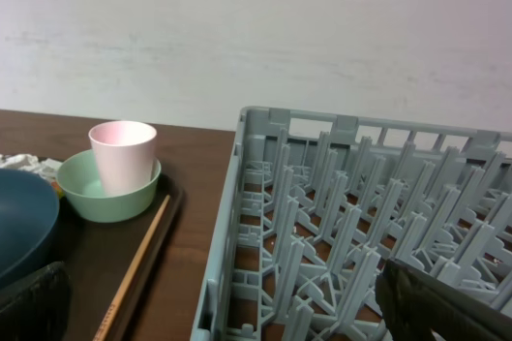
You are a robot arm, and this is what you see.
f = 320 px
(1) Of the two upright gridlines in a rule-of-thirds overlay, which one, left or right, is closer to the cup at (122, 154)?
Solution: left
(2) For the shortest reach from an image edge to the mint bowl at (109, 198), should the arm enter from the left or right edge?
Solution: left
